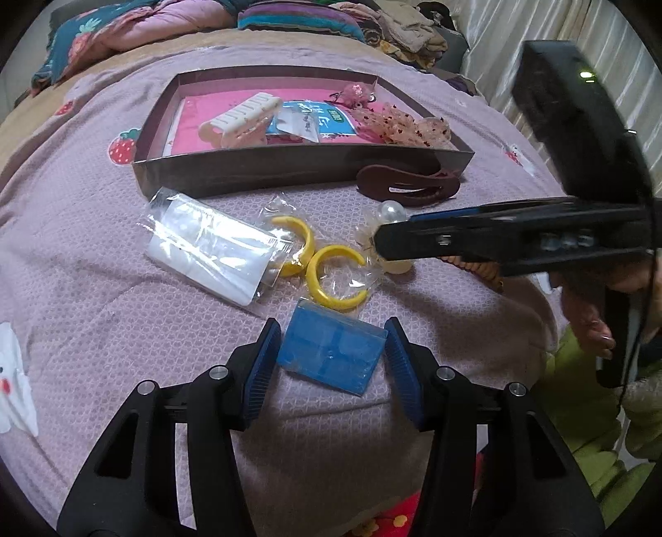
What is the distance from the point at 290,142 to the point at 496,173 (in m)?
0.282

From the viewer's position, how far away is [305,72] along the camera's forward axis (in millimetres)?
285

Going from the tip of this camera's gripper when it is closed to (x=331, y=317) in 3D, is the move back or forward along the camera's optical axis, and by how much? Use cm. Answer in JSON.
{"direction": "back", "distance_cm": 2.8}

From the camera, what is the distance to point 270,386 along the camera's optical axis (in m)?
0.107

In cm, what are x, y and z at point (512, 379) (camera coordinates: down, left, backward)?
(8.5, -13.4, -13.7)

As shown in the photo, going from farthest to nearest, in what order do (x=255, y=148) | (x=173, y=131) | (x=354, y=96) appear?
1. (x=354, y=96)
2. (x=173, y=131)
3. (x=255, y=148)

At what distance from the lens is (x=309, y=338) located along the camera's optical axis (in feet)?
0.331

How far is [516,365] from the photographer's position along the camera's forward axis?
14.4cm

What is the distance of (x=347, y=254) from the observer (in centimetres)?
14.8

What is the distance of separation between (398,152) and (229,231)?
0.460 ft

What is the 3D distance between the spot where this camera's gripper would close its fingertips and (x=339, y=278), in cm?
3.1

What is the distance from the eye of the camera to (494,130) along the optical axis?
0.404 m

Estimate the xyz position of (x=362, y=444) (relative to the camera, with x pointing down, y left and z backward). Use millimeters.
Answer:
(87, -15, -99)

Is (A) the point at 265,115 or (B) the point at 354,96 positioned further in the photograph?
(B) the point at 354,96

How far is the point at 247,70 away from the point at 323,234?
0.277m

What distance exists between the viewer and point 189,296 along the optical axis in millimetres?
120

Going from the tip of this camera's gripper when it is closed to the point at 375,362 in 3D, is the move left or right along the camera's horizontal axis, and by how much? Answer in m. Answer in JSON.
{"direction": "right", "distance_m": 0.019}

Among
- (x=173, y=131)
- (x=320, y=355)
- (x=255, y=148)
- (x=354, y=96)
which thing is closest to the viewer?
(x=320, y=355)

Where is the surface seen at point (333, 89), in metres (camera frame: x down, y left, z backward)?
(-0.262, -0.004, -0.318)

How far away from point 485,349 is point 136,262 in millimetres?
231

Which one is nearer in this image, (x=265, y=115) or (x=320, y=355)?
(x=320, y=355)

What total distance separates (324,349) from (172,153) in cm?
20.5

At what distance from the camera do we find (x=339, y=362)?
0.099 metres

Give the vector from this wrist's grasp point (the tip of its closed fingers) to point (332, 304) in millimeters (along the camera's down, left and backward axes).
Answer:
(-13, -2, -2)

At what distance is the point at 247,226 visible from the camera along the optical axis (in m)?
0.130

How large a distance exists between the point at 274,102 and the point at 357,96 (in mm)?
146
